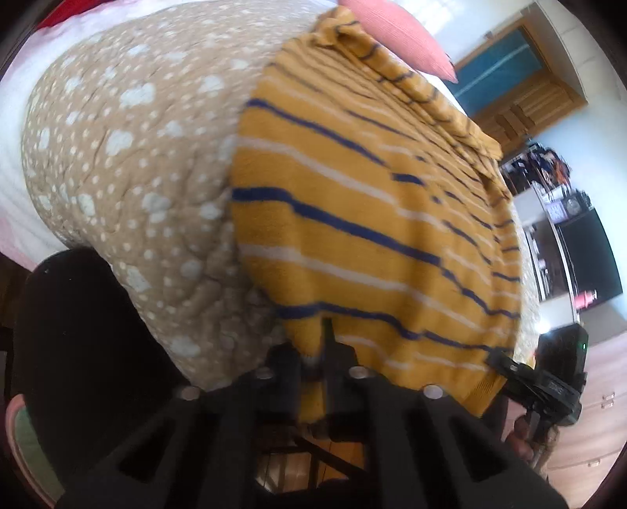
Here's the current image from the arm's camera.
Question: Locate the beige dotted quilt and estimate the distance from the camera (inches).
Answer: column 129, row 156, 3 inches

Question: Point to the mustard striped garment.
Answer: column 372, row 219

